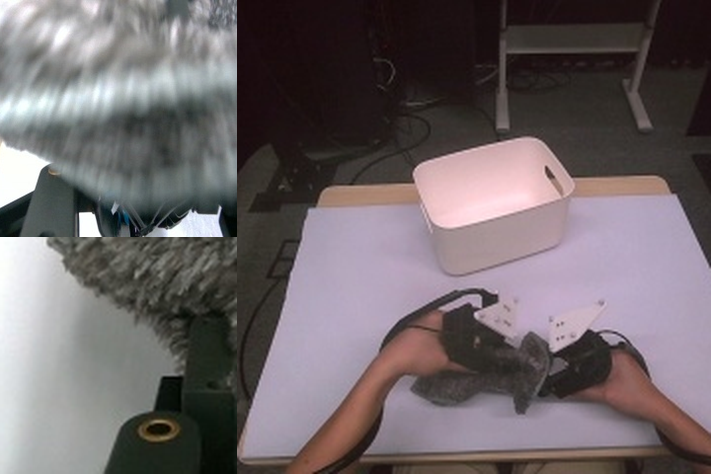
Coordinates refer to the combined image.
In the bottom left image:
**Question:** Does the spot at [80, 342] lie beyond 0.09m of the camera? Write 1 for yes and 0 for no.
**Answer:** 1

